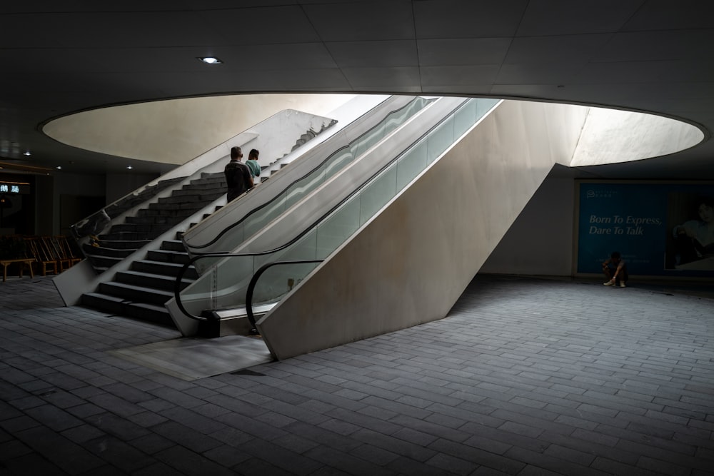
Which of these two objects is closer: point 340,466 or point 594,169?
point 340,466

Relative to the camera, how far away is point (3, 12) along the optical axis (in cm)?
370

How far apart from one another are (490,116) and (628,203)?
7.74 m

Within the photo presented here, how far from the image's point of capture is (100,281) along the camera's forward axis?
9008mm

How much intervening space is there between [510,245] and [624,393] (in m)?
10.8

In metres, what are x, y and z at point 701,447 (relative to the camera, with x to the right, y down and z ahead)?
(2.43, 1.48, 3.68)

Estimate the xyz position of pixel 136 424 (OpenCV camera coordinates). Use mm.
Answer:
(-1577, 1334, 3729)

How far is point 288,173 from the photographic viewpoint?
32.5ft

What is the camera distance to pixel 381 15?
361 centimetres

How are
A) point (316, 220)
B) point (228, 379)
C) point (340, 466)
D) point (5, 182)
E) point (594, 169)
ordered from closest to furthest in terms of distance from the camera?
1. point (340, 466)
2. point (228, 379)
3. point (316, 220)
4. point (594, 169)
5. point (5, 182)

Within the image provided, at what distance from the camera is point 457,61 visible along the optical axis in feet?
14.9

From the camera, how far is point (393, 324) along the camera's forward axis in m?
7.26

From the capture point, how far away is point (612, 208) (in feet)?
48.4

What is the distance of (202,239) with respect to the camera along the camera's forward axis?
8266 millimetres

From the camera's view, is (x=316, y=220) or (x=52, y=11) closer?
(x=52, y=11)

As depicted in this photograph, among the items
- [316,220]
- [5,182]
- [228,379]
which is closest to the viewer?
[228,379]

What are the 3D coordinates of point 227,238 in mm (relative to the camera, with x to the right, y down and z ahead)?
(-1953, 0, 7848)

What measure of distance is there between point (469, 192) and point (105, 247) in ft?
22.5

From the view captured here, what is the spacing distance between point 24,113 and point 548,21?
7.15 metres

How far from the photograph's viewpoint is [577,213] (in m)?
14.9

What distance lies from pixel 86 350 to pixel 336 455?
146 inches

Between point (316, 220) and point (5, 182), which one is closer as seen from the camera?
point (316, 220)

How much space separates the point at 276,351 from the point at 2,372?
2.54 m
